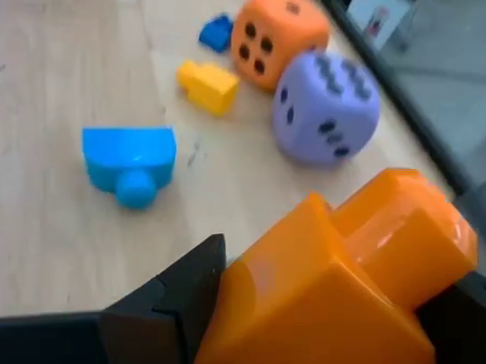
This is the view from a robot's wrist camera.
To grasp the small yellow block at pixel (207, 85), what opening width is needed?

4.2 centimeters.

From where this photo was taken, how far away is the orange block at pixel (345, 285)?

6.3 centimeters.

Please tell me how long the small yellow block at pixel (207, 85) is.

6.0 centimeters.

checking depth order, the small yellow block at pixel (207, 85) or the small dark-blue block at pixel (215, 31) nearer the camera?

The small yellow block.

